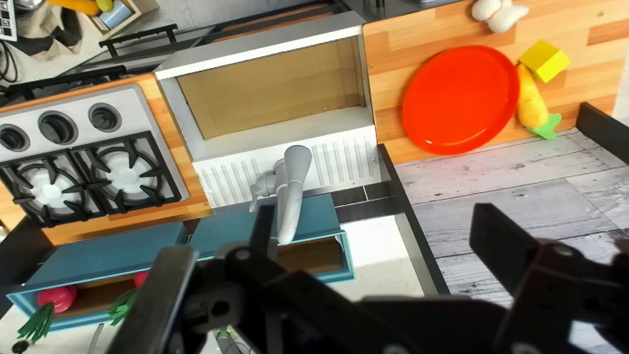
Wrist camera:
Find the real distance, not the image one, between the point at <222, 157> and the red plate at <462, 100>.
425 millimeters

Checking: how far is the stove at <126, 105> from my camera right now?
614 millimeters

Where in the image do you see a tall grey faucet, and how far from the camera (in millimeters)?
<293, 189>, 596 millimeters

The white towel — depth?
I can't tell, because I don't see any white towel.

